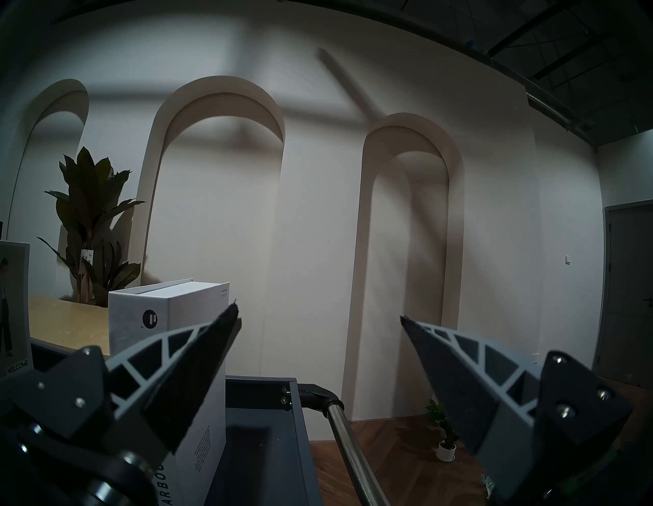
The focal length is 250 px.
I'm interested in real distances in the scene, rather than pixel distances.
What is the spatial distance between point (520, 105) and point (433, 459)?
3010mm

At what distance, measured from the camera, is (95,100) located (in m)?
1.246

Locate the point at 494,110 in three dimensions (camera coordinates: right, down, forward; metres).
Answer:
(1.504, -1.227, 1.890)

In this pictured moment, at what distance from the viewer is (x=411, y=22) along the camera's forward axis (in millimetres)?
1755

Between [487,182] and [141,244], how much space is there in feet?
8.205

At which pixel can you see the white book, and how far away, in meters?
(193, 307), 0.206 meters

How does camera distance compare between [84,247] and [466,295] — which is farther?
[466,295]

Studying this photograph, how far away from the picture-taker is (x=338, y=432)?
0.307 meters

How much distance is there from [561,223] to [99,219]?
4.035m

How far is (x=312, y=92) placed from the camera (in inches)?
61.06

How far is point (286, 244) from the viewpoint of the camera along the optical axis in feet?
4.829

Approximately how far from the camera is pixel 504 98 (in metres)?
1.937

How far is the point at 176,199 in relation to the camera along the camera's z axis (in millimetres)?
1531

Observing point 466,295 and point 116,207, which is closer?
point 116,207

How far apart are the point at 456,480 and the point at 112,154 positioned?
105.79 inches

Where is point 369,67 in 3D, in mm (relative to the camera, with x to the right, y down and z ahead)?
(344, -1335, 1650)

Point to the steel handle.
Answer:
(346, 434)

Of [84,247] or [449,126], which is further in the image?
[449,126]

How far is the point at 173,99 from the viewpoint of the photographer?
4.609 feet
